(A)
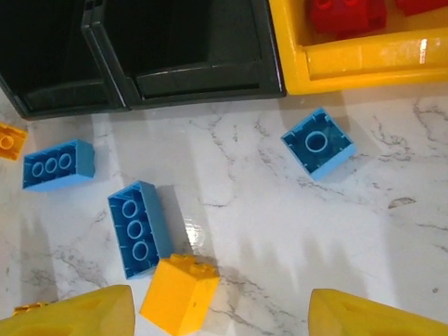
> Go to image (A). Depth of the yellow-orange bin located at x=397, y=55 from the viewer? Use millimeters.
193
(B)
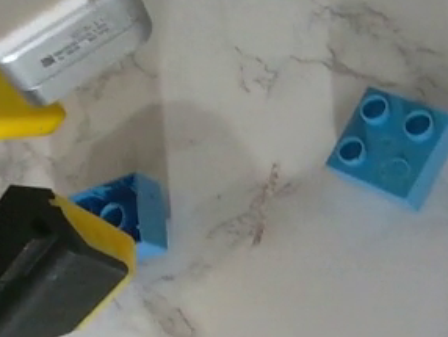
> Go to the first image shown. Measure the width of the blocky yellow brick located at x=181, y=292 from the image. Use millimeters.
43
